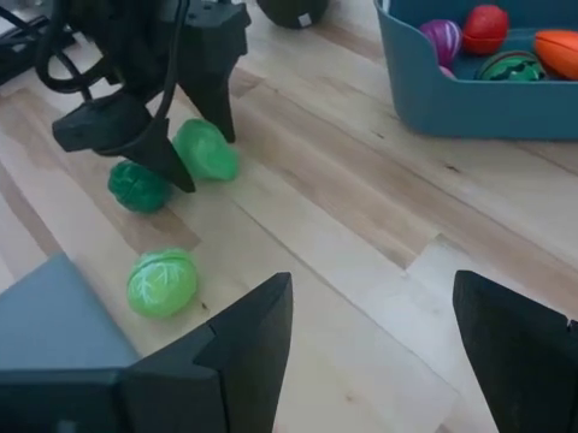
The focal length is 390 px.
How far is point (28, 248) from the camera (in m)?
0.350
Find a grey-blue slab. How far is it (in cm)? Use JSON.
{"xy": [45, 326], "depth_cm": 28.9}
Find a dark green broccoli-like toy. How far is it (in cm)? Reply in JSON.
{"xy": [139, 188], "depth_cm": 32.7}
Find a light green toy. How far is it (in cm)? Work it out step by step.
Pixel: (163, 276)
Edges: (128, 282), (196, 282)
Size in pixels = 196 - 128 = 68 px
Actual size ≈ 4.6 cm
Depth = focal length * actual size / size in pixels = 390 * 4.6 / 68 = 26.4 cm
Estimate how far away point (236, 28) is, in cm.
28.5
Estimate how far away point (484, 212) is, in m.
0.313
